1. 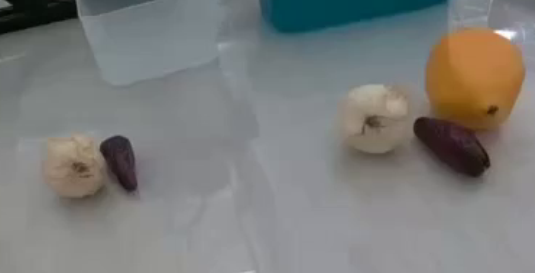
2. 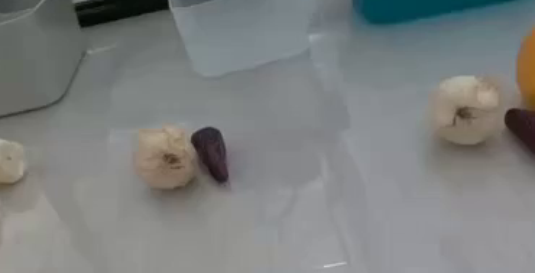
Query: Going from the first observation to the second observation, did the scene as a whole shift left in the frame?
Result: no
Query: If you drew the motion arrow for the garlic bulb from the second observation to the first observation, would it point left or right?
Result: left
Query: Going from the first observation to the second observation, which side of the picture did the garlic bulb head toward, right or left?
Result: right
